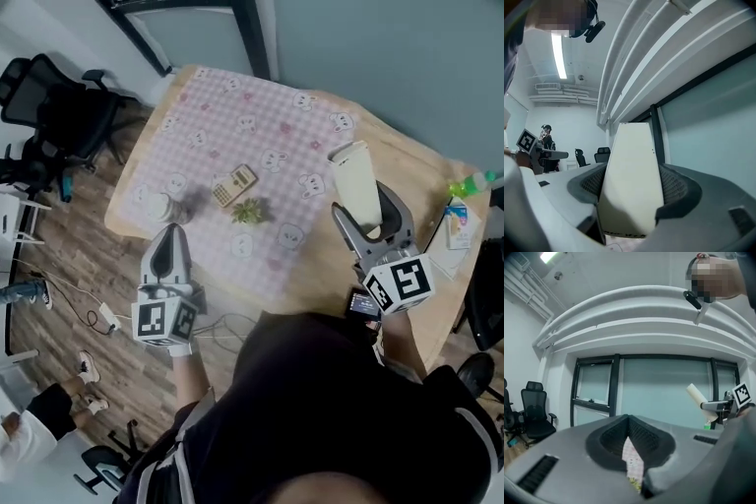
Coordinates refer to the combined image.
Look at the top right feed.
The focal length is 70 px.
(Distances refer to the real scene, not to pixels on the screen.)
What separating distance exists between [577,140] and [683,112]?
2824 mm

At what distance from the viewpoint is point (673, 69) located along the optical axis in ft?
1.707

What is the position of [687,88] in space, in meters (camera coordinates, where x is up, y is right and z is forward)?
(0.447, 0.665, 0.678)

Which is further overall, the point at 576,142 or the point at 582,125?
the point at 582,125

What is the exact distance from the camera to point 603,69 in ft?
5.766

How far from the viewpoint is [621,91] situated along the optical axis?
1.188 meters

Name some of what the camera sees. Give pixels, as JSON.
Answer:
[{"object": "box", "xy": [629, 179]}]

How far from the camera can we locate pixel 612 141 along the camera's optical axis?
7.759 ft

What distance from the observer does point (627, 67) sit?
0.697m

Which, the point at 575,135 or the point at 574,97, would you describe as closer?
the point at 574,97

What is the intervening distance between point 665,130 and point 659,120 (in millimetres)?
182

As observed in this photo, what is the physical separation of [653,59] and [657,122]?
82.2 centimetres

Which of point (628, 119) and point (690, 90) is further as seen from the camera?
point (628, 119)

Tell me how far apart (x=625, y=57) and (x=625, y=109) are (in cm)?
121.2

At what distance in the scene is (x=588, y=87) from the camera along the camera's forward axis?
226.5cm

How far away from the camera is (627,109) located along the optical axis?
144.8 centimetres

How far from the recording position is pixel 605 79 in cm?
82.7

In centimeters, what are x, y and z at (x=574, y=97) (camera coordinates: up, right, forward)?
(89.1, -170.9, 195.8)
